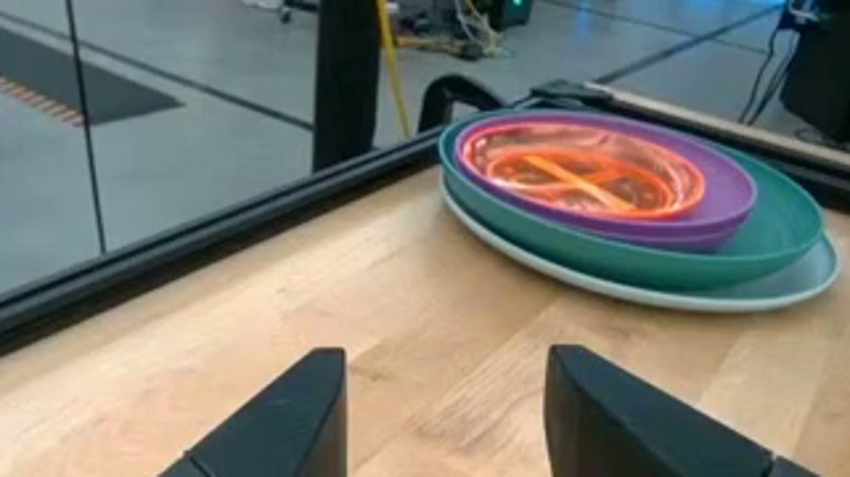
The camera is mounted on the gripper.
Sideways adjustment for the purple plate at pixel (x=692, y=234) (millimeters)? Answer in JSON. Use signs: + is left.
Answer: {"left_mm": -179}
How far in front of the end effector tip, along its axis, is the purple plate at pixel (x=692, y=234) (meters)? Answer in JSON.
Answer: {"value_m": 0.371}
